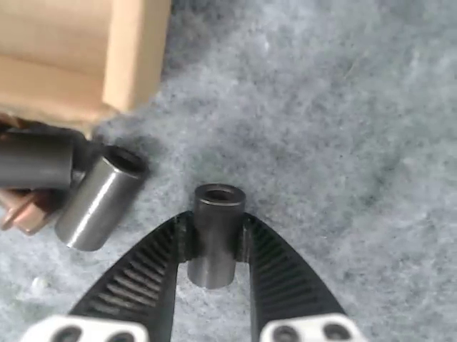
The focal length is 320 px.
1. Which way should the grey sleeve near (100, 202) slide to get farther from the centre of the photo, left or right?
left
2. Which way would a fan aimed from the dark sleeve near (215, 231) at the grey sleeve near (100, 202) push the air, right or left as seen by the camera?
left
